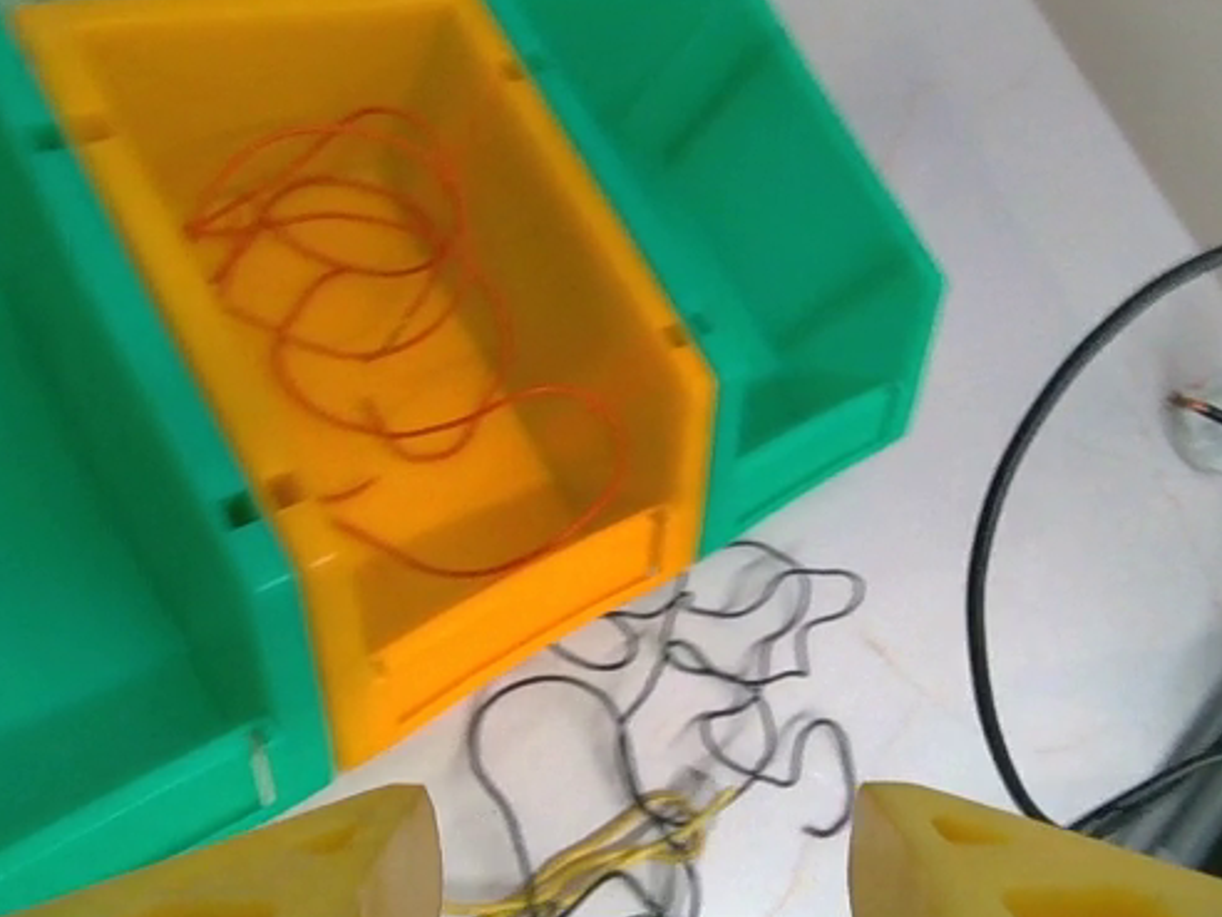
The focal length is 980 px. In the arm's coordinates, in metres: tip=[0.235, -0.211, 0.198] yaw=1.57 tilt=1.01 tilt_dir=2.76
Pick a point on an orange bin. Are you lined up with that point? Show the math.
Orange bin: at (579, 478)
Going straight down, the gripper lands at: (273, 906)
Error right in the image ≈ 0.073 m
Error up in the image ≈ 0.123 m
Image right, in the arm's axes = (cos(yaw), sin(yaw)) = (cos(1.57), sin(1.57)) = (0.001, 1.000)
Image up, in the arm's axes = (-sin(yaw), cos(yaw)) = (-1.000, 0.001)
Move = error right × image right + error up × image up = 0.073 × (0.001, 1.000) + 0.123 × (-1.000, 0.001) = (-0.123, 0.073) m
New position = tip + move = (0.235, -0.211) + (-0.123, 0.073) = (0.112, -0.138) m
Length of the move = √((-0.123)² + 0.073²) = 0.143 m
Lined up (within 0.02 m)? 0.143 ≥ 0.02, so no
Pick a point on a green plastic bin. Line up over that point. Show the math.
Green plastic bin: at (793, 267)
Going straight down, the gripper lands at: (273, 906)
Error right in the image ≈ 0.152 m
Error up in the image ≈ 0.221 m
Image right, in the arm's axes = (cos(yaw), sin(yaw)) = (cos(1.57), sin(1.57)) = (0.001, 1.000)
Image up, in the arm's axes = (-sin(yaw), cos(yaw)) = (-1.000, 0.001)
Move = error right × image right + error up × image up = 0.152 × (0.001, 1.000) + 0.221 × (-1.000, 0.001) = (-0.221, 0.152) m
New position = tip + move = (0.235, -0.211) + (-0.221, 0.152) = (0.014, -0.059) m
Length of the move = √((-0.221)² + 0.152²) = 0.268 m
Already lined up (within 0.02 m)? 0.268 ≥ 0.02, so no
